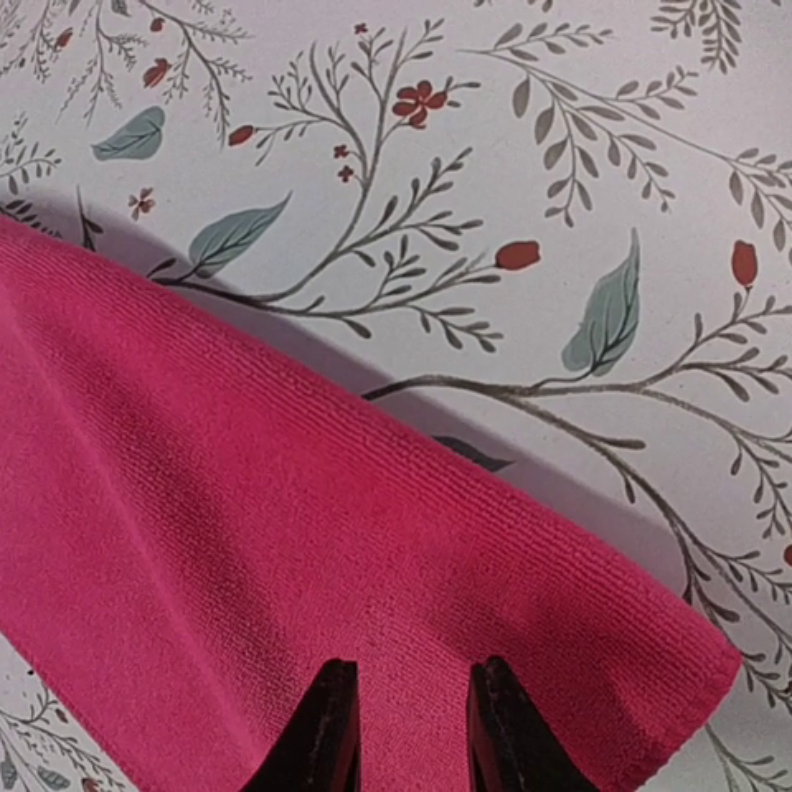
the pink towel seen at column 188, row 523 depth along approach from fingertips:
3.8 cm
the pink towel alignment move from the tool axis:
left: 5.3 cm, up: 0.6 cm
